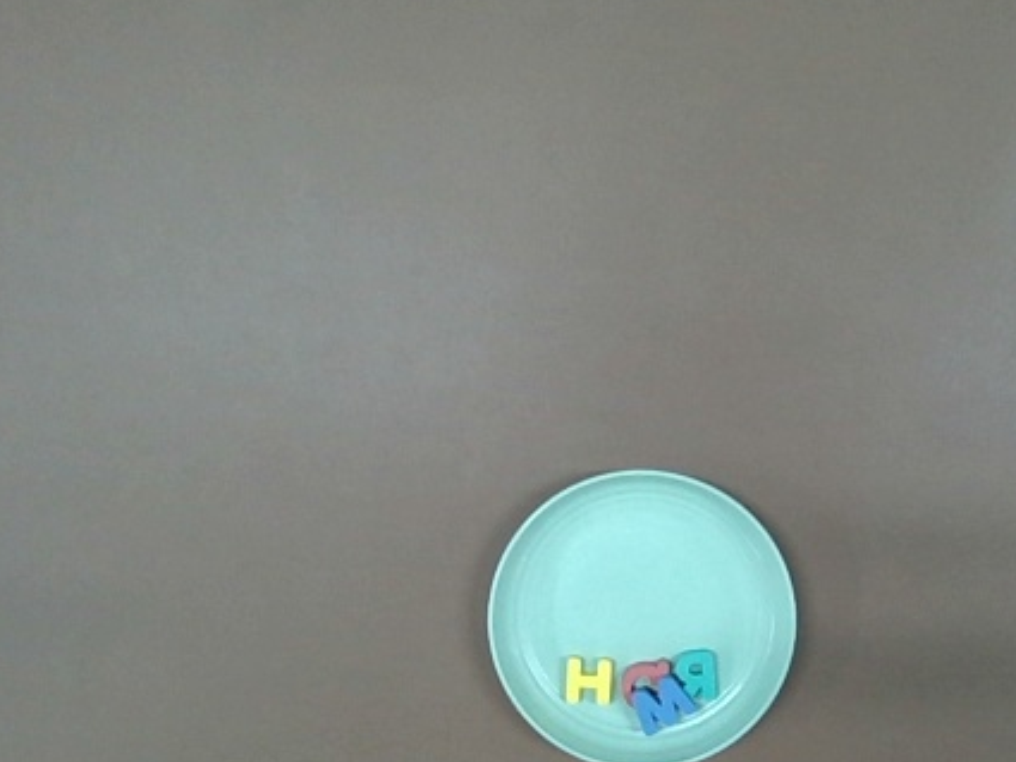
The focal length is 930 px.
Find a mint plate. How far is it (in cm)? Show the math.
Pixel: (627, 555)
Edge pixels: (488, 622), (797, 622)
Span in the image = 797 - 488 = 309 px
Actual span ≈ 20.1 cm
Distance from the camera = focal length * actual span / span in the image = 930 * 20.1 / 309 = 60.5 cm
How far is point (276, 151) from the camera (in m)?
0.591
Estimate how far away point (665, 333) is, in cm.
60.6
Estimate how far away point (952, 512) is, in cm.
62.1
